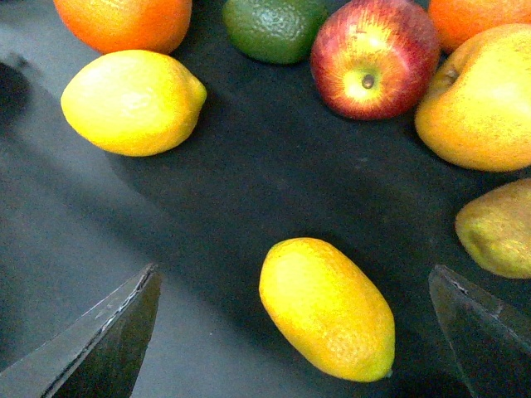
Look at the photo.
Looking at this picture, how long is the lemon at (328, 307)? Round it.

9 cm

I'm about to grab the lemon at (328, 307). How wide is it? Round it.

5 cm

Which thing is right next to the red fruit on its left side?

A dark green fruit is next to it on the left.

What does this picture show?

Several pieces of fruit in yellow, orange, red and green lie spread out on a dark surface, with gripper fingers at the bottom edge.

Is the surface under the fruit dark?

Yes, it is dark.

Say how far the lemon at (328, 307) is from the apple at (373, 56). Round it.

14 cm

